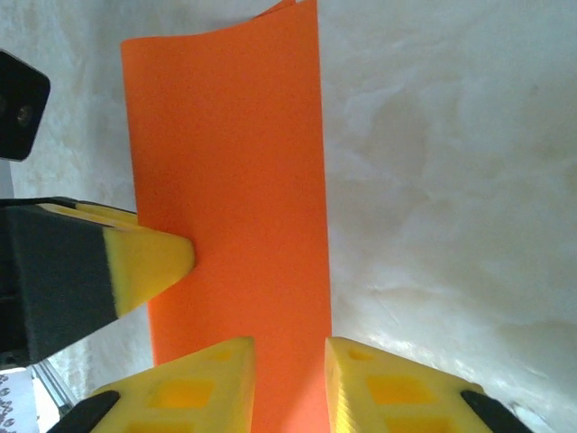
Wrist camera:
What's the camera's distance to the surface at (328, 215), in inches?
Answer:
Depth: 5.3 in.
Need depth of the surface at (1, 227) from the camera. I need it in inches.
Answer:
Maybe 5.0 in.
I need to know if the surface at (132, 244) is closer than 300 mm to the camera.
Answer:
Yes.
